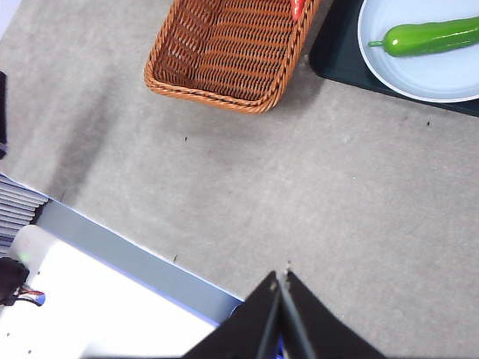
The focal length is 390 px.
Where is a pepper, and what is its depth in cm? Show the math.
Location: (405, 40)
Opposite edges: (451, 20), (458, 48)
Apparent span = sqrt((458 - 451)^2 + (48 - 20)^2) = 29 px
True span: about 2.8 cm
Depth = focal length * true span / apparent span = 390 * 2.8 / 29 = 37.7 cm
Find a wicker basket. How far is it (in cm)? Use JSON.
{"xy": [226, 51], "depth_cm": 51.5}
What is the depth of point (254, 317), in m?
0.095
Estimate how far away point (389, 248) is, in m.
0.399
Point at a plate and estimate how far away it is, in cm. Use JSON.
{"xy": [468, 73], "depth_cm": 41.0}
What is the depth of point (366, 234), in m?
0.410
